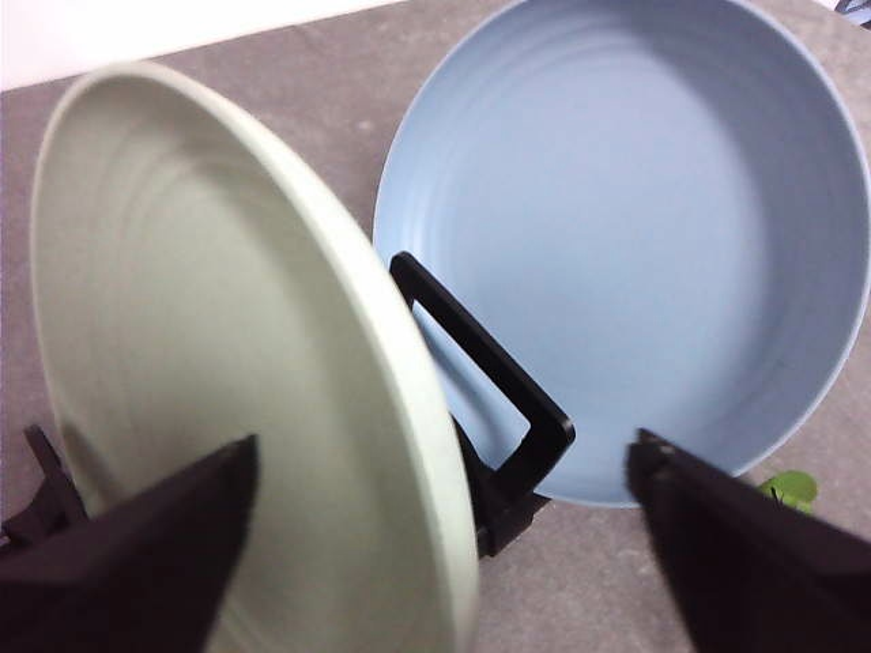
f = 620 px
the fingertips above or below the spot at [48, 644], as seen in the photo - above
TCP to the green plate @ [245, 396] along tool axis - 4 cm
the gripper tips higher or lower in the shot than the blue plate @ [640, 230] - lower
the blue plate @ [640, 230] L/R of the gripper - right
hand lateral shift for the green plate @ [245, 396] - 5 cm to the left
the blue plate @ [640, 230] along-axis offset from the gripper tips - 14 cm
